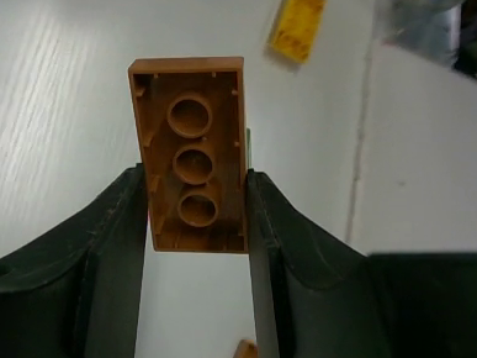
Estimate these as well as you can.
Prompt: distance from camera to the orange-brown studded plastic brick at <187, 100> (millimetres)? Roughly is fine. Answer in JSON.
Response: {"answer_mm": 142}

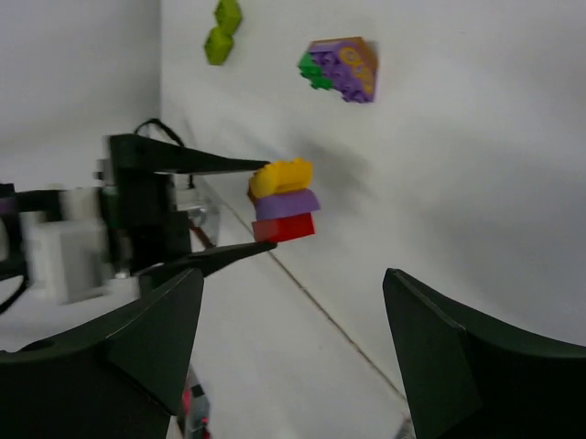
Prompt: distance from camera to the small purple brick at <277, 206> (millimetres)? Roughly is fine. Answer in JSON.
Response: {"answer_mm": 276}

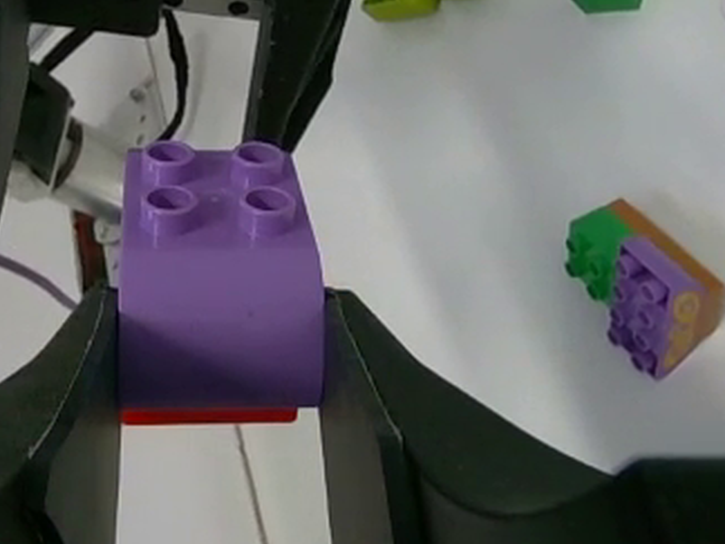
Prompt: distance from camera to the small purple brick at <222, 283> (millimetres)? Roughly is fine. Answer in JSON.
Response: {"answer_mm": 134}

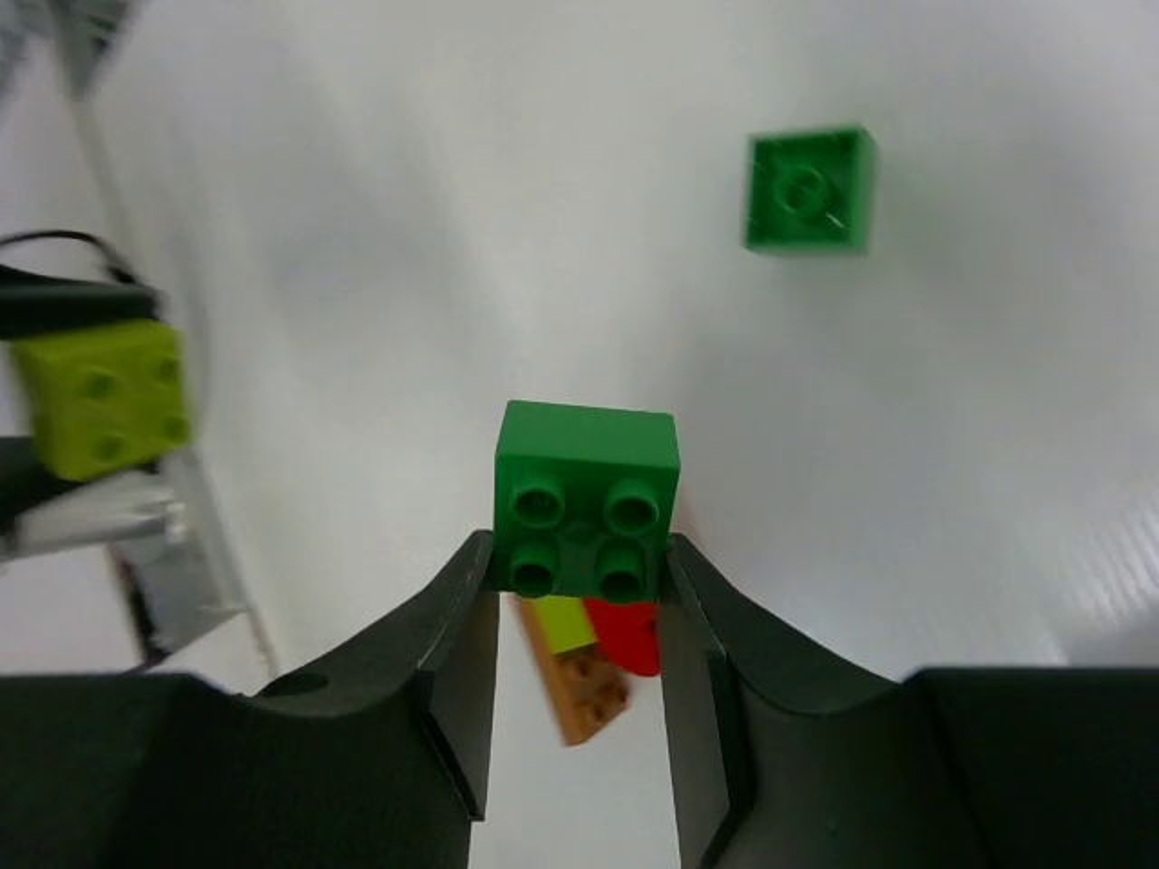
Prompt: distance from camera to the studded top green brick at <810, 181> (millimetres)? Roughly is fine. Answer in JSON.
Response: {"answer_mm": 200}

